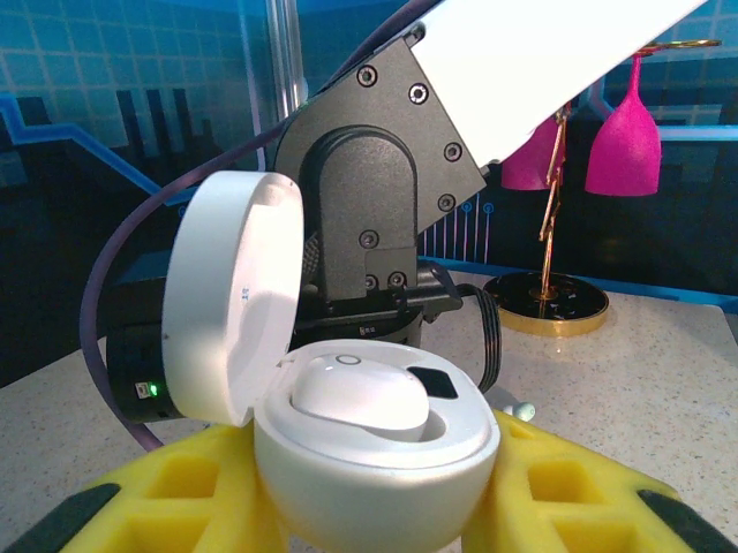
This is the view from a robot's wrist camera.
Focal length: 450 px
Could you work out the distance between the seated earbud @ column 358, row 398 and the white charging case @ column 375, row 460 in meters?
Answer:
0.011 m.
Work out how far the spot at pixel column 644, row 24 is from the camera's viewpoint. Answer in meters.
Answer:
0.156 m.
Compare the depth of the spot at pixel column 17, row 129 and the seated earbud @ column 358, row 398; which is closer to the camera?
Answer:
The seated earbud @ column 358, row 398.
How do the white charging case @ column 375, row 460 and the spot at pixel column 464, row 332 compare, which is closer to the camera?
Answer:
The white charging case @ column 375, row 460.
From this vantage point, how far off is the spot at pixel column 201, row 486 in meters?
Answer:
0.076 m.
